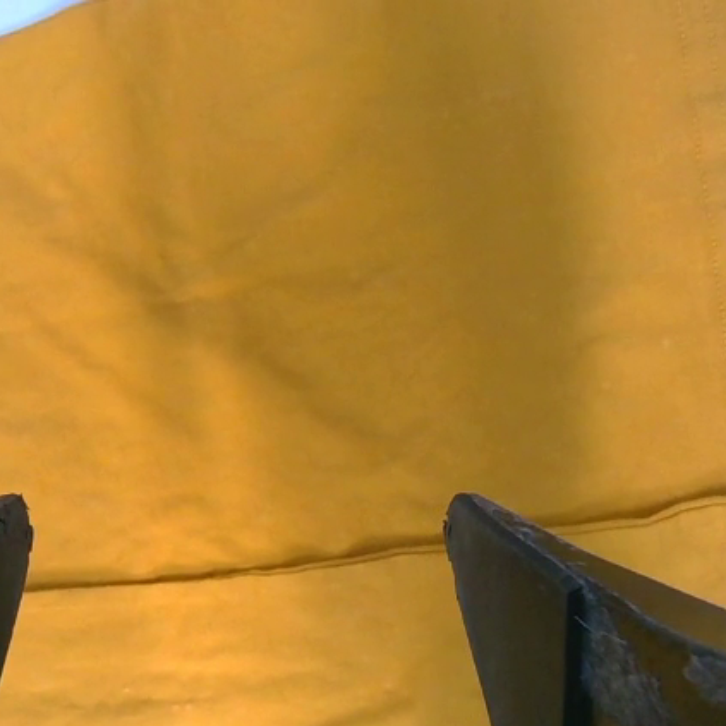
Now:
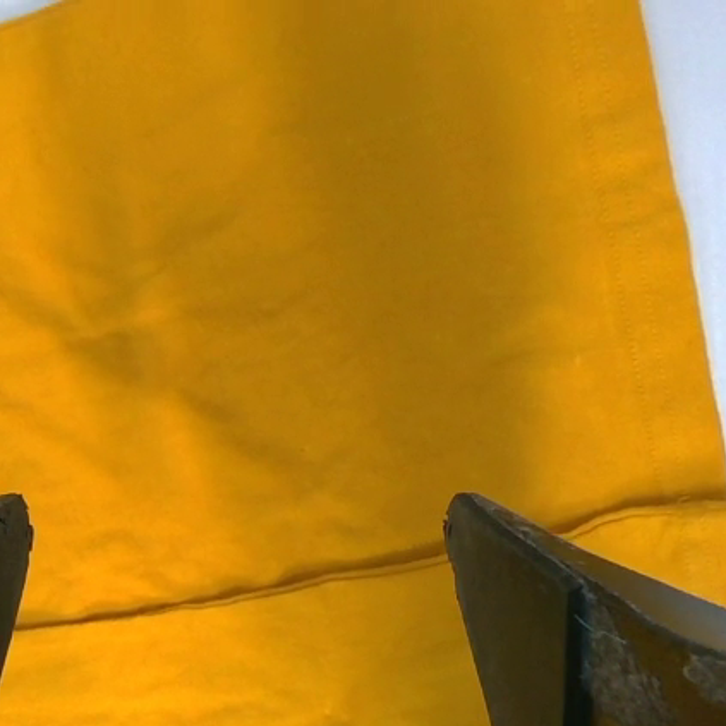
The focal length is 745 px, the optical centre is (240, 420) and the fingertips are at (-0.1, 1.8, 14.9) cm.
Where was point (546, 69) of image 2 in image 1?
[652, 45]
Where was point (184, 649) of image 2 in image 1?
[249, 615]
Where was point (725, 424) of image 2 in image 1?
out of view
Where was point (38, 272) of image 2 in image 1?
[128, 236]
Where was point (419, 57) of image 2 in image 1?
[520, 32]
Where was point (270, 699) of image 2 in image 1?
[332, 670]
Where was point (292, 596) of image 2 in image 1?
[360, 567]
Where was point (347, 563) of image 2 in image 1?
[419, 538]
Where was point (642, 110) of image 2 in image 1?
out of view
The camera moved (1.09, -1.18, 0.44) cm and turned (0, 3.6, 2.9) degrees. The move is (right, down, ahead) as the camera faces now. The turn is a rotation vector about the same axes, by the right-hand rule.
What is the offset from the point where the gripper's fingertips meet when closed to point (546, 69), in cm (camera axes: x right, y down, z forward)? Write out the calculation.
Match in image 1: (652, 45)
Lens distortion: small
Corrected for the turn = (652, 45) rotated by (0, -3.6, -2.9) degrees = (574, 38)
Parallax in y = 38 - 69 = -31 px
Pixels from centre = 38 - 420 = -382 px
Depth = (focal length * move down - pixels from centre * move ahead) / parallax = (745 * (-1.18) - (-382) * 0.44) / (-31) = (-879.1 - (-168.08)) / (-31) = -711.02 / (-31) = 22.9 cm
Right of the camera = (x - centre x) * depth / focal length = (546 - 240) * 22.9 / 745 = 9.4 cm
Down from the camera = (y - centre y) * depth / focal length = (69 - 420) * 22.9 / 745 = -10.8 cm
From the fingertips = (right, down, depth) - fingertips = (9.4, -10.8, 22.9) - (-0.1, 1.8, 14.9) = (9.5, -12.6, 8.0) cm
Between the fingers? no
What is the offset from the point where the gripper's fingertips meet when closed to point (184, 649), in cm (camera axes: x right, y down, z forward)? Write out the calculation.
Match in image 1: (249, 615)
Lens distortion: small
Corrected for the turn = (249, 615) rotated by (0, -3.6, -2.9) degrees = (212, 616)
Parallax in y = 616 - 649 = -33 px
Pixels from centre = 616 - 420 = 196 px
Depth = (focal length * move down - pixels from centre * move ahead) / parallax = (745 * (-1.18) - 196 * 0.44) / (-33) = (-879.1 - 86.24) / (-33) = -965.34 / (-33) = 29.3 cm
Right of the camera = (x - centre x) * depth / focal length = (184 - 240) * 29.3 / 745 = -2.2 cm
Down from the camera = (y - centre y) * depth / focal length = (649 - 420) * 29.3 / 745 = 9.0 cm
From the fingertips = (right, down, depth) - fingertips = (-2.2, 9.0, 29.3) - (-0.1, 1.8, 14.9) = (-2.1, 7.2, 14.4) cm
Between the fingers? no
